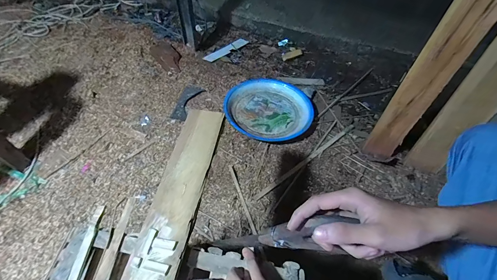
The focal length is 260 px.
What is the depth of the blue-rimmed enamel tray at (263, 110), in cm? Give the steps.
Opposite edges: (222, 109), (315, 109)
Real size ≈ 41.3 cm
Size in pixels = 315 - 222 = 93 px
Distance = focal length × real size / size in pixels = 260 × 41.3 / 93 = 115.5 cm
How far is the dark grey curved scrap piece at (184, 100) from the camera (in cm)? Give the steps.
Opposite edges: (197, 86), (173, 119)
Real size ≈ 18.7 cm
Size in pixels = √((197 - 173)² + (119 - 86)²) = 41 px
Distance = focal length × real size / size in pixels = 260 × 18.7 / 41 = 118.6 cm
